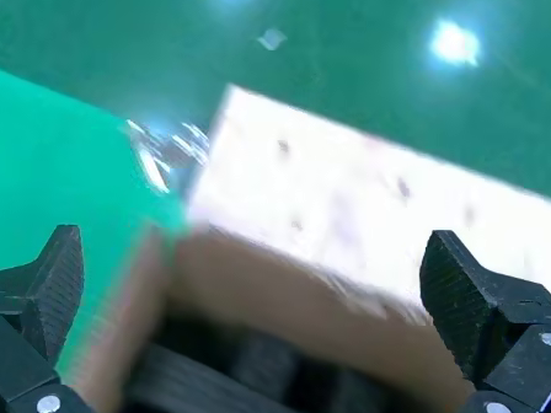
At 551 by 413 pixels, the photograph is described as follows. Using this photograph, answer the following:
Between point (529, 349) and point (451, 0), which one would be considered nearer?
point (529, 349)

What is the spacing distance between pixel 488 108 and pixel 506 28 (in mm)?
99

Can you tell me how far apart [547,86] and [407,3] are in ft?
0.537

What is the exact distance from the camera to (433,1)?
22.91 inches

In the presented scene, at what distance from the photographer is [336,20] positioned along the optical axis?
1.842 ft

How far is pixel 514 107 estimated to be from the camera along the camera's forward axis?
0.552 metres

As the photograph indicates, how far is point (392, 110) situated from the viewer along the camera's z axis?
1.757 ft

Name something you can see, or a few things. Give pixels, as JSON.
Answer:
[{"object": "carton", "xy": [240, 269]}]

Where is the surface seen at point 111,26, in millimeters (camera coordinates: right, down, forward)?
(-166, -182, 530)

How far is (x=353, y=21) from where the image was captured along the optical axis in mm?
564

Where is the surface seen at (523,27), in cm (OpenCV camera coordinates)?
(25.6, -18.6, 58.5)

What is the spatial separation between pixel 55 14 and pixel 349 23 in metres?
0.301

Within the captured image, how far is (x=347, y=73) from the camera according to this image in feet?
1.782

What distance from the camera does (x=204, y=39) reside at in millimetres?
537

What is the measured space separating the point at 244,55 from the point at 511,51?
10.77 inches

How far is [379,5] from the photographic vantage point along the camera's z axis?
1.880 ft
